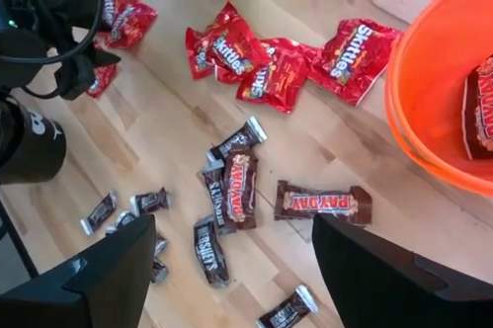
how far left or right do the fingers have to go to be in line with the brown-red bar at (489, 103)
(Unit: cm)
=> Right by 22 centimeters.
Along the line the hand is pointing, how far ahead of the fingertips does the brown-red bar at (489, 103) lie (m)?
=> Around 0.17 meters.
